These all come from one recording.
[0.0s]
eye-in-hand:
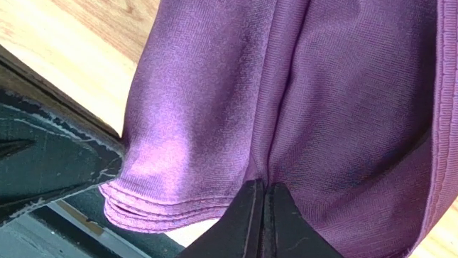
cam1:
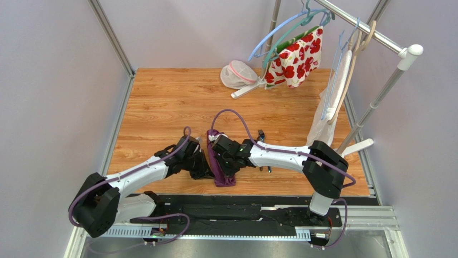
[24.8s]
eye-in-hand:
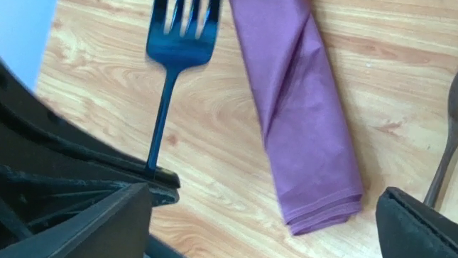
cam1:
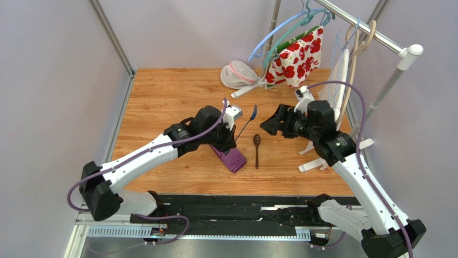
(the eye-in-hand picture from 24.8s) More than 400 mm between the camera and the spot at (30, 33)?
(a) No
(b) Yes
b
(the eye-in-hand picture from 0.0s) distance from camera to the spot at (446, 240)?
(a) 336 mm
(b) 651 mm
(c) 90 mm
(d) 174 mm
d
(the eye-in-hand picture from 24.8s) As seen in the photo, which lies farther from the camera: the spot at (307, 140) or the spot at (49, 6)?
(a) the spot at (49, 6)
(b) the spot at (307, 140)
a
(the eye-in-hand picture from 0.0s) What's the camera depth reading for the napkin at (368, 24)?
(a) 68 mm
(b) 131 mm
b
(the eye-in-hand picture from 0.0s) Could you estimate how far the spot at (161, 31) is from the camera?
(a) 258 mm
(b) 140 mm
b
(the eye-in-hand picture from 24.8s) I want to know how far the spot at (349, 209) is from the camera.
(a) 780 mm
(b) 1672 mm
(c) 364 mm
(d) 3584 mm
c
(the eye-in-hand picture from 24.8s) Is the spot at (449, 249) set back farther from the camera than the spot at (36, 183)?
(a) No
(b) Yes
a
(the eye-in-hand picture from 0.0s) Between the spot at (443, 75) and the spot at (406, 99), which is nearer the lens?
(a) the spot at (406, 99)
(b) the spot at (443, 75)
b
